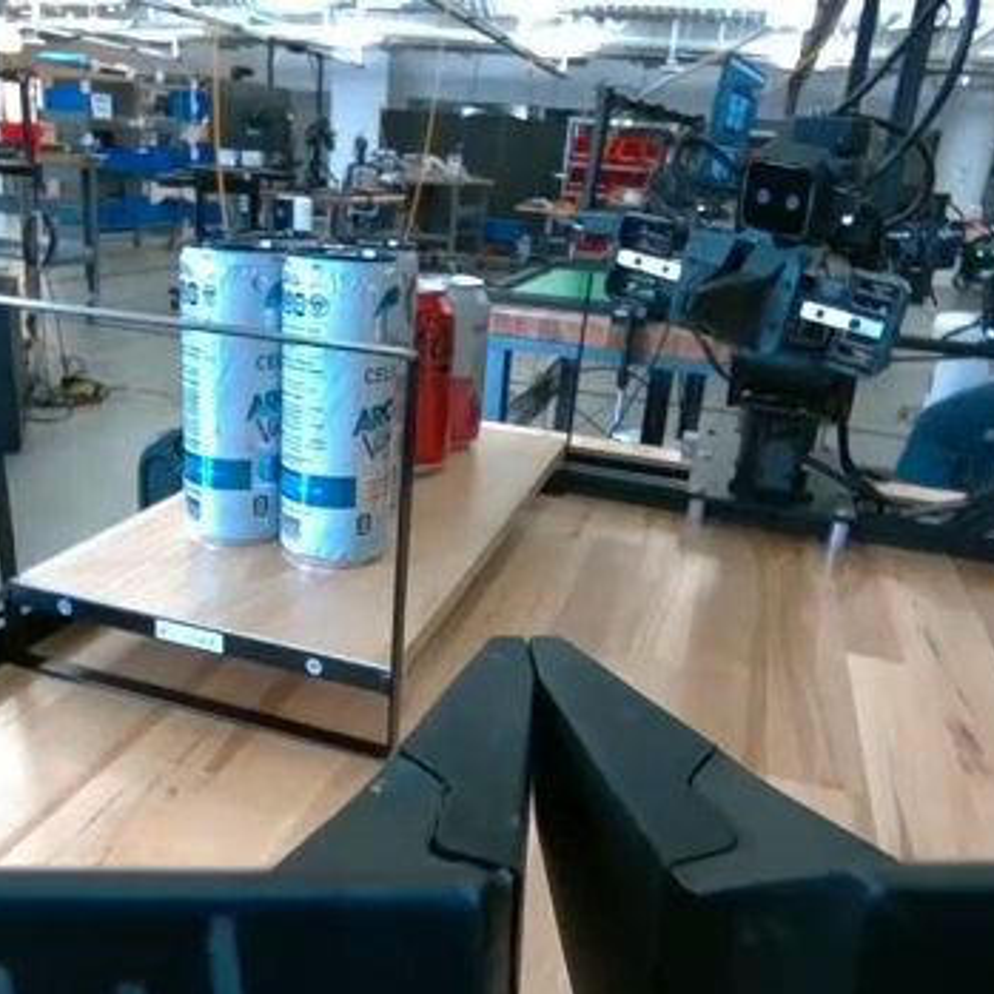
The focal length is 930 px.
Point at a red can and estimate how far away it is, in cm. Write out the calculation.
Pixel: (445, 368)
Opposite edges: (435, 280), (435, 468)
Span in the image = 468 - 280 = 188 px
True span ≈ 12.7 cm
Distance from the camera = focal length * true span / span in the image = 930 * 12.7 / 188 = 62.8 cm
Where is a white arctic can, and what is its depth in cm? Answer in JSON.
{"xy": [348, 303], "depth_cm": 43.6}
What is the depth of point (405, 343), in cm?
47.2
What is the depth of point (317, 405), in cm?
46.3
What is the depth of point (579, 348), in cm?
185.7
